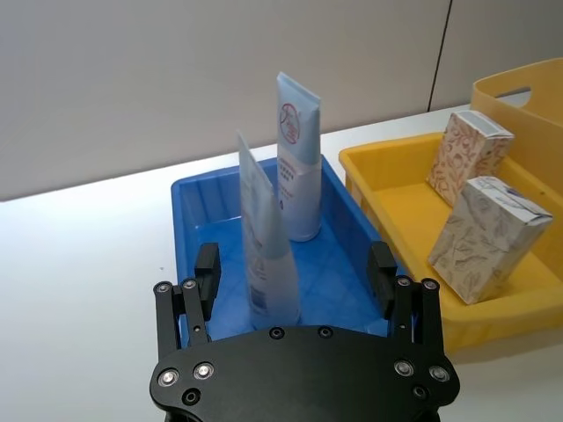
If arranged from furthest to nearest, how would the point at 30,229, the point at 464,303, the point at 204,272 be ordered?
the point at 30,229
the point at 464,303
the point at 204,272

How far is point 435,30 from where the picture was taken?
0.55 metres

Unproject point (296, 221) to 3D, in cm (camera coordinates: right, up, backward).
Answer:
(1.7, -1.1, -37.9)

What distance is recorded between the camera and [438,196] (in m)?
0.45

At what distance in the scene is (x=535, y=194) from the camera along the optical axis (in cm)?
34.8

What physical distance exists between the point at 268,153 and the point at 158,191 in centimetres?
18.3

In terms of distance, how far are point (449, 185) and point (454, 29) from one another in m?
0.31

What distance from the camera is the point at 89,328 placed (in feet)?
1.12

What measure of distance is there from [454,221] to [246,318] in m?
0.22

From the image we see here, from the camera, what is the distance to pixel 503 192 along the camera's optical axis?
285mm

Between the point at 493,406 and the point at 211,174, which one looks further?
the point at 211,174

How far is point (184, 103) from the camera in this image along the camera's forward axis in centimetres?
51.3

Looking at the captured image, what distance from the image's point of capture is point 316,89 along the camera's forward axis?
55.5 cm

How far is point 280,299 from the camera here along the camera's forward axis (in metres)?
0.28

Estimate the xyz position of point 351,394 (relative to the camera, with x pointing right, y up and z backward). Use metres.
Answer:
(0.021, -0.054, -0.102)

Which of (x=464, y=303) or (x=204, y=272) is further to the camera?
(x=464, y=303)

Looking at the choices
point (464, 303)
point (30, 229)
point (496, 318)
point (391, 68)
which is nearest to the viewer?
point (496, 318)

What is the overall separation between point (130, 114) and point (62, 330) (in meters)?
0.30

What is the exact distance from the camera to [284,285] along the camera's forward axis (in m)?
0.27

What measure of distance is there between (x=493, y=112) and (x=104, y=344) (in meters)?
0.49

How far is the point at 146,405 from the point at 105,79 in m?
0.40

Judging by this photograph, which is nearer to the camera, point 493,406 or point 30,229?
point 493,406

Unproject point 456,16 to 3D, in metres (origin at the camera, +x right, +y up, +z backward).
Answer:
(0.280, 0.313, -0.547)
